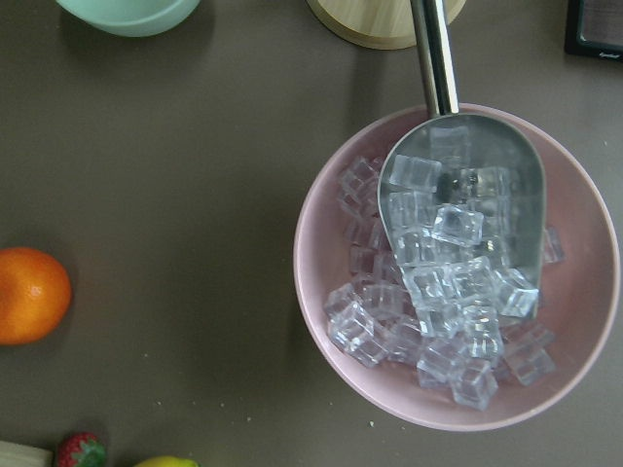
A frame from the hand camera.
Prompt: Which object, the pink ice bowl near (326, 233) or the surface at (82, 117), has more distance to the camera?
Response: The surface at (82, 117)

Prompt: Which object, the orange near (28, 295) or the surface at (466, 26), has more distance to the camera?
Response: The surface at (466, 26)

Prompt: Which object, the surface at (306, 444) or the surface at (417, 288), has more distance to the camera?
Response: The surface at (306, 444)

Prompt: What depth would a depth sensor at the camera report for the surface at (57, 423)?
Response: Approximately 14.3 in

